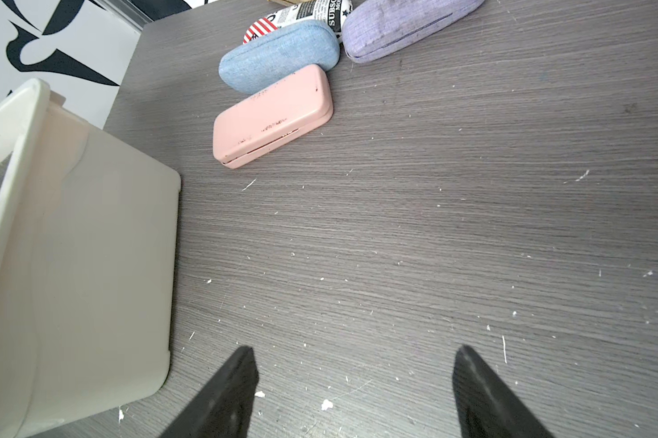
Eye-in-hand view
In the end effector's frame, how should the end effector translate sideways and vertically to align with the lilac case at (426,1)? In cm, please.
The gripper should go 6 centimeters right and 11 centimeters up.
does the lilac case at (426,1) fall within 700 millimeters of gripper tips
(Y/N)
Y.
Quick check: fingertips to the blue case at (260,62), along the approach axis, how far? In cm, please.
Something like 32 centimeters.
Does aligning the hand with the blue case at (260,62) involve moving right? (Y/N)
N.
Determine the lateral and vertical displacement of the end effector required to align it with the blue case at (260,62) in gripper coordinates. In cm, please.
To line the gripper up with the blue case at (260,62) in its own frame, it should move 12 centimeters left and 5 centimeters up.
